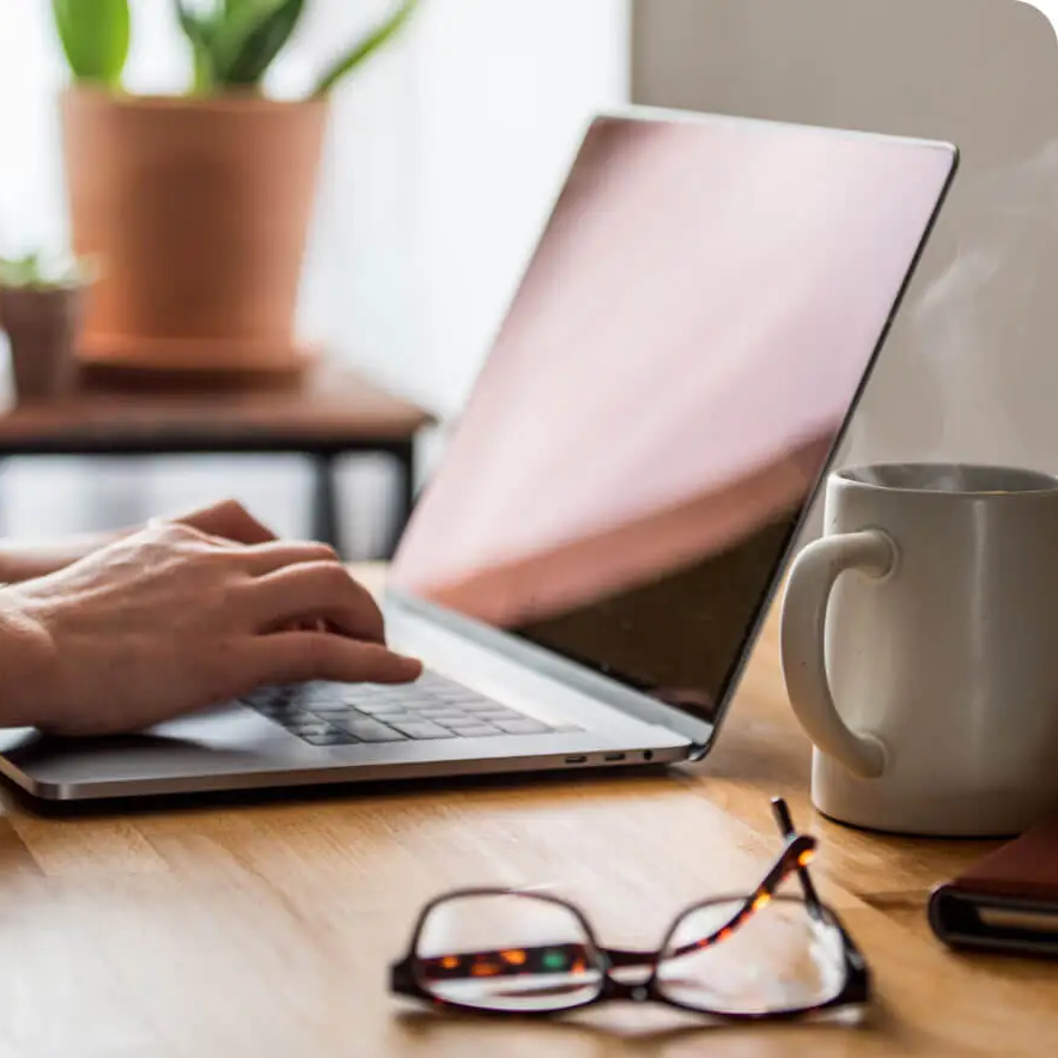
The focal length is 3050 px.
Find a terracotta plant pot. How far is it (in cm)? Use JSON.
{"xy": [192, 220], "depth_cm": 190.5}
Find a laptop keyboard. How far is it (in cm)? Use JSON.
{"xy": [389, 713], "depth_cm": 110.3}
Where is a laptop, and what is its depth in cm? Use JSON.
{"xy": [595, 476], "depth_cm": 121.0}
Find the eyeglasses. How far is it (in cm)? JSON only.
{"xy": [679, 973], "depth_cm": 87.1}
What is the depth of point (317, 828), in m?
0.996
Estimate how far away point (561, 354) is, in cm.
126.4
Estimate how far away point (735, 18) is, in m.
1.370
